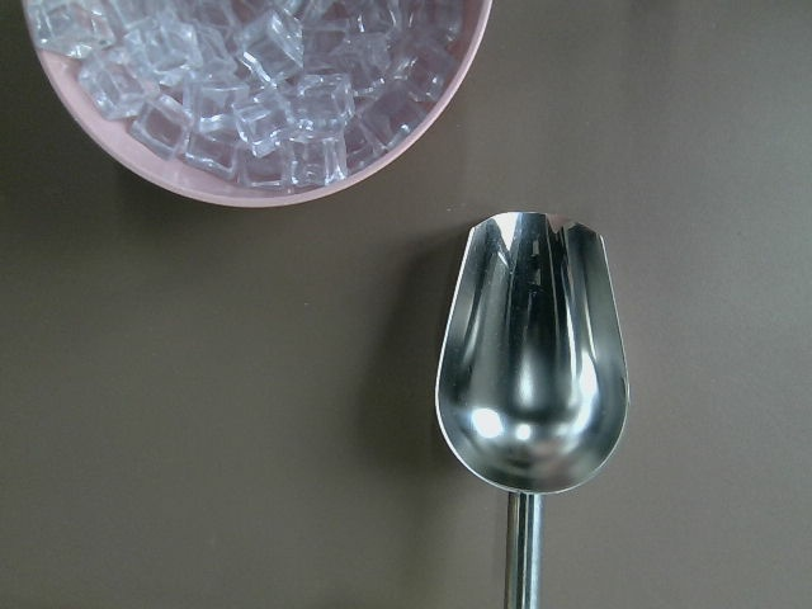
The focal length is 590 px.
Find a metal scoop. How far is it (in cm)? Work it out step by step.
Position in the image: (530, 377)
Endpoints: (437, 410), (626, 410)
Size in the image = 626 − 437 = 189 px
True size ≈ 9.8 cm
Depth = focal length × true size / size in the image = 590 × 9.8 / 189 = 30.6 cm
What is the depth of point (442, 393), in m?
0.31
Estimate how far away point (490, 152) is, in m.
0.34
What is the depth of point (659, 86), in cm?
32.5
